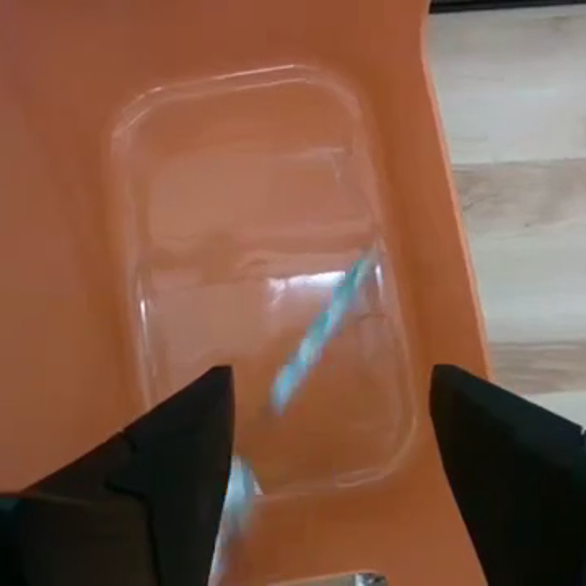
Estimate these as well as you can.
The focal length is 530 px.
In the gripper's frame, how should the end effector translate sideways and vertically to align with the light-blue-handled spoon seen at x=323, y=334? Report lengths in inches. The gripper should go 0.4 inches to the right and 2.5 inches down.
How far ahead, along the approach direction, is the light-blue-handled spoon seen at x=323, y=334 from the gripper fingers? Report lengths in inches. Something like 6.8 inches.
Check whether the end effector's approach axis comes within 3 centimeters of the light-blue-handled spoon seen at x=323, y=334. No
